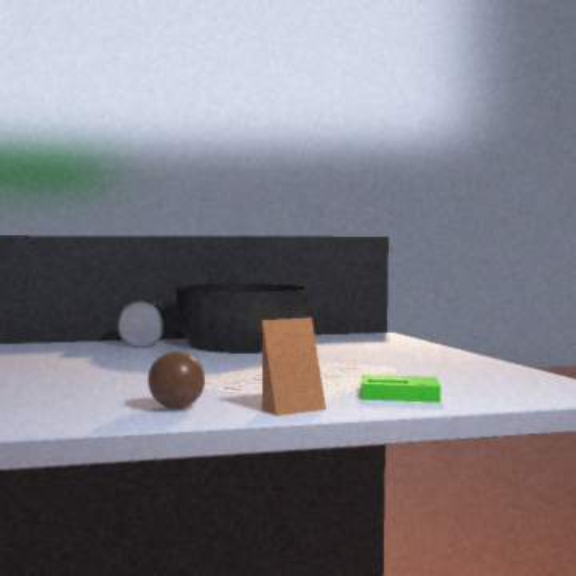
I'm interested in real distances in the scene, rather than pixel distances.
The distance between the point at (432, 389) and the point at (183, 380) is 30.9 centimeters.
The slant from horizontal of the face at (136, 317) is 90 deg.
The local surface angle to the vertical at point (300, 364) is 16 deg.
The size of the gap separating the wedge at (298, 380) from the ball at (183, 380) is 6.7 centimeters.
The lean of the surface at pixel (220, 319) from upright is 10 deg.
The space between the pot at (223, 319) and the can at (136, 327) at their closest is 2.5 centimeters.
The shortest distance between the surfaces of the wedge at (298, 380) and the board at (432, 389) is 7.2 centimeters.
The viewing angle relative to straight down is 86 deg.
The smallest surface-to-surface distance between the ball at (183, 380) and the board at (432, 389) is 19.9 centimeters.
